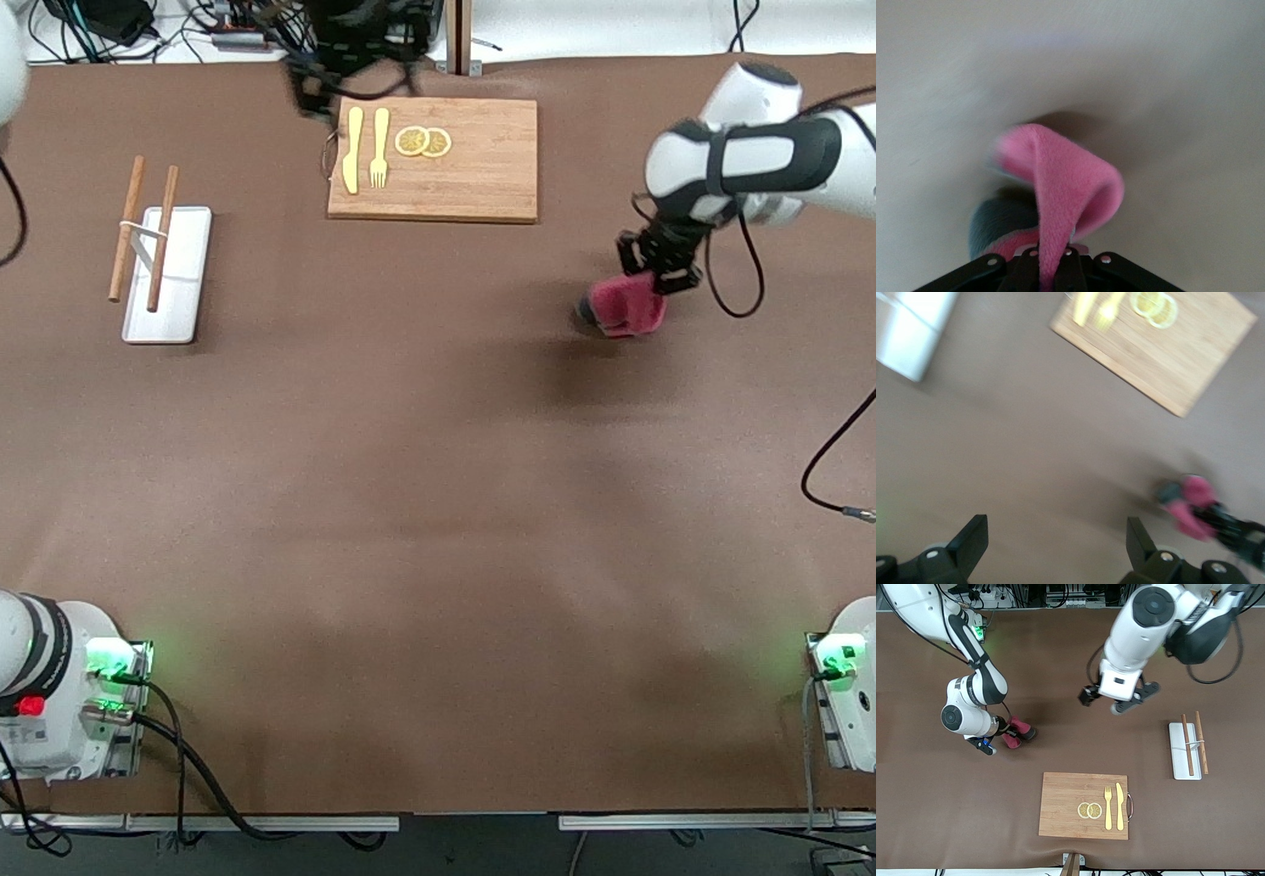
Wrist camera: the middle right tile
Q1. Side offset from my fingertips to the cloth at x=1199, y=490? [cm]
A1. 27.5 centimeters to the right

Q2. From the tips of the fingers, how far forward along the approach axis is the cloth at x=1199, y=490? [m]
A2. 0.320 meters

